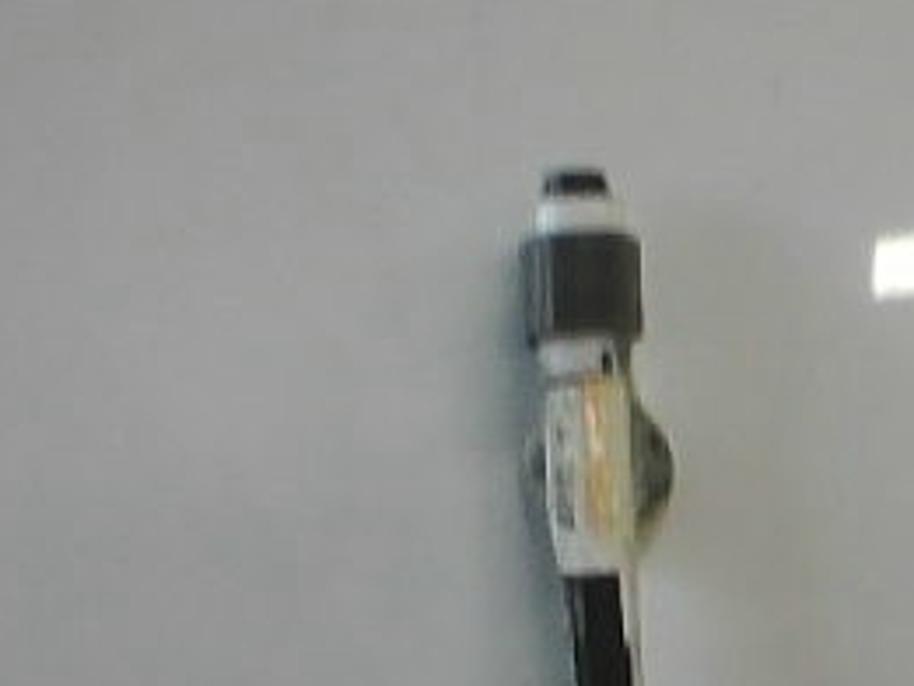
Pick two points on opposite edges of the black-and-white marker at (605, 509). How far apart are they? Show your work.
Physical size ~ 1.9 cm
Opposite edges: (546, 514), (644, 507)
Apparent size = sqrt((644 - 546)**2 + (514 - 507)**2) = 98 px
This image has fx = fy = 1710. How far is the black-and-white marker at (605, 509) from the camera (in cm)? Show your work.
Distance from the camera = focal length * physical size / apparent size = 1710 * 1.9 / 98 = 33.2 cm
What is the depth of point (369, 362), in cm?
36.0
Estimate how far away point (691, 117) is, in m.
0.353
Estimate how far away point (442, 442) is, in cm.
36.1
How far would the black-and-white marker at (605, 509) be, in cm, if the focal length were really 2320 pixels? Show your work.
Distance from the camera = focal length * physical size / apparent size = 2320 * 1.9 / 98 = 45.0 cm
